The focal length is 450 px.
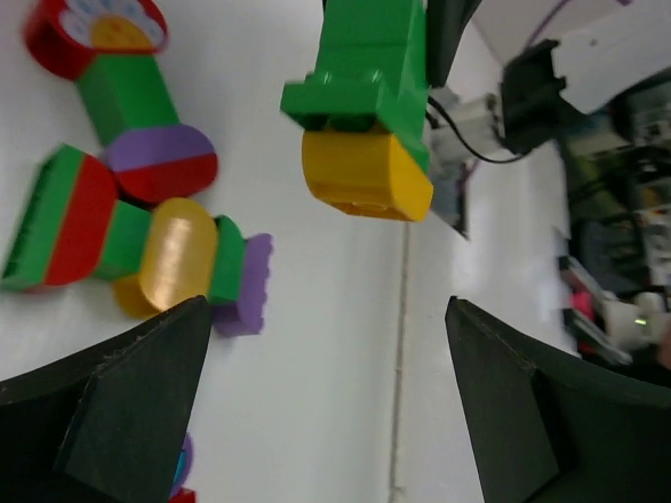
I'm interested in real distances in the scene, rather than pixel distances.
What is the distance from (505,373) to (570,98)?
401 millimetres

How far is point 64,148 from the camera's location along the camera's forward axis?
0.661 feet

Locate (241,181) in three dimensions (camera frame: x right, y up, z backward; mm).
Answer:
(-65, 49, -313)

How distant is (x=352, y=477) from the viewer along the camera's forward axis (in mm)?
342

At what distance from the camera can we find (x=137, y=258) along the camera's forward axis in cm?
21.8

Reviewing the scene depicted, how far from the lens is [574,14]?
68.2 centimetres

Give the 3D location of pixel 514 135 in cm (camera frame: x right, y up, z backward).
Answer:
(18.8, 12.1, -46.2)

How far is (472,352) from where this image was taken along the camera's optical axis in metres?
0.119

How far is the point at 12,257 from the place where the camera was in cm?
19.6

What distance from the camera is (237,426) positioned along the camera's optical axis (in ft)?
0.902

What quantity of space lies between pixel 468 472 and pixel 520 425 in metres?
0.444

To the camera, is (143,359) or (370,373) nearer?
(143,359)

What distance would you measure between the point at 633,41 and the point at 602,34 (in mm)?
27

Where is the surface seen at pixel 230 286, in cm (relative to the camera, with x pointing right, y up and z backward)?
(-5.9, -2.0, -25.5)

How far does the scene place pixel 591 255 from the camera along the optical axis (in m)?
1.374

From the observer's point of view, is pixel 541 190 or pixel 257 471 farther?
pixel 541 190

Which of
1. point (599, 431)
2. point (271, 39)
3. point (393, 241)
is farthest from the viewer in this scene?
point (393, 241)

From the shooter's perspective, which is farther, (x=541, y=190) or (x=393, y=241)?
(x=541, y=190)

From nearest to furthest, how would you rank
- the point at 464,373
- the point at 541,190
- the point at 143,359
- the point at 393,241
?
the point at 143,359, the point at 464,373, the point at 393,241, the point at 541,190

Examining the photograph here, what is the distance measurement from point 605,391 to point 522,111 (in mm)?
427

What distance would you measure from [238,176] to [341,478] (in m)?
0.234

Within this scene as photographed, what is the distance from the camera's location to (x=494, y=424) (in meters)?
0.103

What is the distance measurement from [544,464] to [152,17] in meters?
0.274
